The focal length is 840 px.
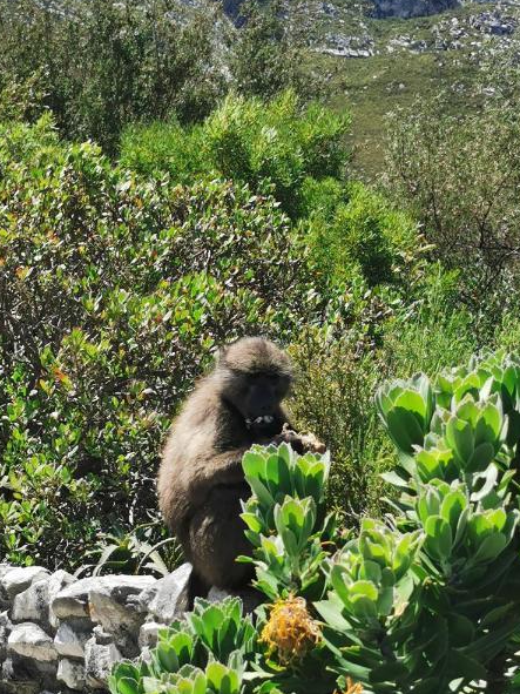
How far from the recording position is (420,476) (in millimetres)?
2021

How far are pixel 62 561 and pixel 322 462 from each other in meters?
3.42

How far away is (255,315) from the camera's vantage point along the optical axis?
20.2 feet

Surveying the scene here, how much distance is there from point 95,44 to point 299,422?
46.6 ft

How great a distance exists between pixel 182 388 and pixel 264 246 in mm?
1929

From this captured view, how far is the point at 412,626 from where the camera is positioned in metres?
1.77

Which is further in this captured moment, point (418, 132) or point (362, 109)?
point (362, 109)

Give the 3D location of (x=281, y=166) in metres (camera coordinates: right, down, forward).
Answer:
(0.24, -2.10, 10.02)

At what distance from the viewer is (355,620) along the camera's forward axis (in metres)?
1.74

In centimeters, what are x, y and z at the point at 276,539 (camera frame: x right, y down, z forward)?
(4, 50, 215)

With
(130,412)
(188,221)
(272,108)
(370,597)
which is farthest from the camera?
(272,108)

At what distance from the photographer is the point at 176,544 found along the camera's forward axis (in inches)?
191

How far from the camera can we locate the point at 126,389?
19.2 feet

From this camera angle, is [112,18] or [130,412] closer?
[130,412]

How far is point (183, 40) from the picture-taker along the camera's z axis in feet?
57.4

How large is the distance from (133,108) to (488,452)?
15060 millimetres

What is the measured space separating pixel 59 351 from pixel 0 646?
6.62 ft

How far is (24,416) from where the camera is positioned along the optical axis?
5297 mm

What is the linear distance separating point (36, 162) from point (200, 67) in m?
10.8

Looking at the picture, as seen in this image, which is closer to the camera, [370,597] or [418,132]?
[370,597]

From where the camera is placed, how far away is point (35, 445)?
5.34m

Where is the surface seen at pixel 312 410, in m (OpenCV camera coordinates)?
(0.30, 0.37, 4.81)

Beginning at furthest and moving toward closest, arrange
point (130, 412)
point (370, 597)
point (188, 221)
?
1. point (188, 221)
2. point (130, 412)
3. point (370, 597)
